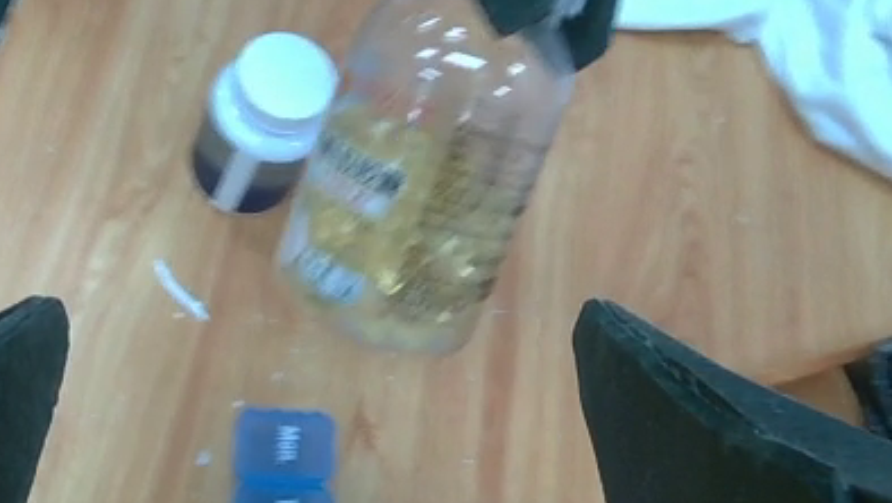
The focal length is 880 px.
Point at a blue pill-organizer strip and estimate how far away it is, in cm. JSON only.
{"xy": [284, 449], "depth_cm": 34.9}
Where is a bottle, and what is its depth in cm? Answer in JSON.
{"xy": [424, 162], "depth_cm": 18.1}
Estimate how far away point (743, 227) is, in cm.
50.6
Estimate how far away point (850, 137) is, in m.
0.54
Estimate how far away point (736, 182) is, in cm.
51.8
